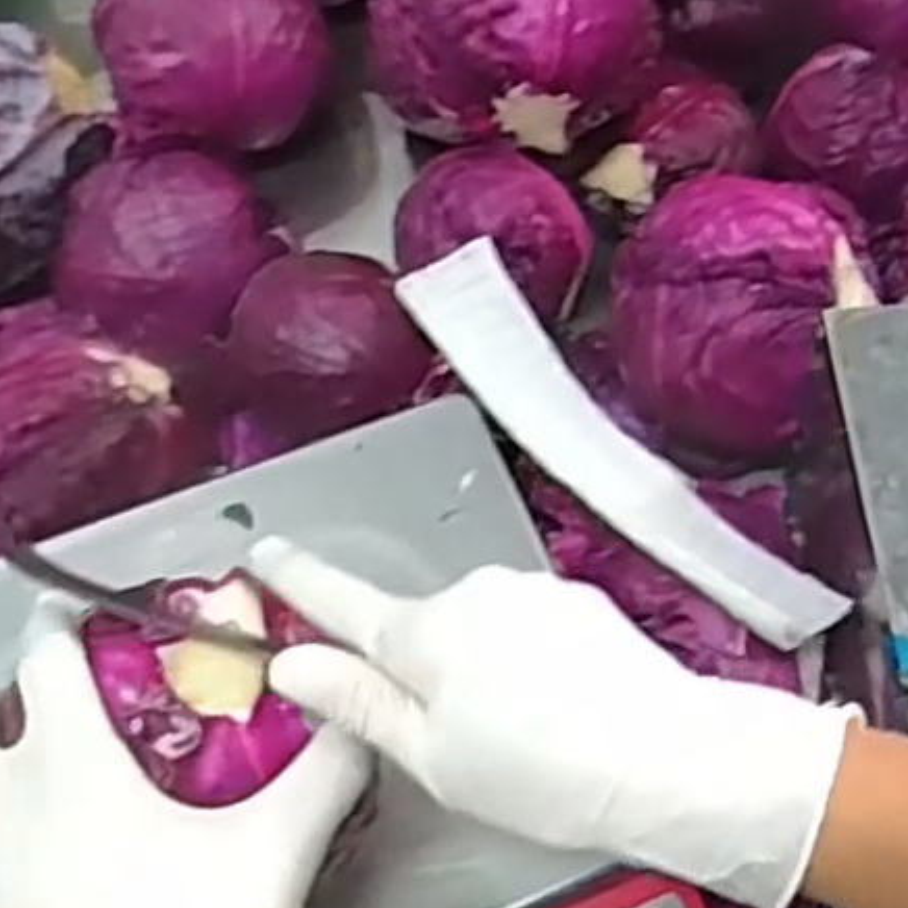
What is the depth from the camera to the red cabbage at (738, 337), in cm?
66.7
